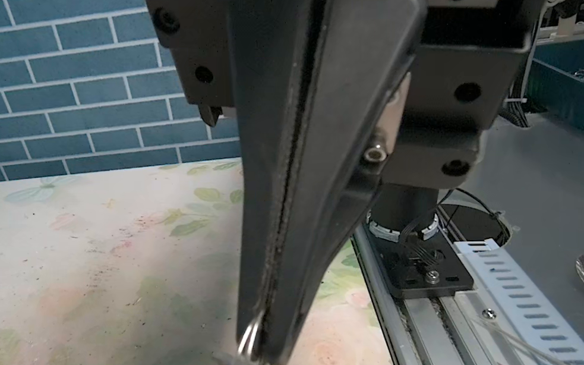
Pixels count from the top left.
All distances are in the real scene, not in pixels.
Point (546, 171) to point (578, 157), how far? 63 millimetres
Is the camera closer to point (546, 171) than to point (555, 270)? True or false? False
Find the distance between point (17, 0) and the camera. 599 millimetres
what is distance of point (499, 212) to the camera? 476 millimetres
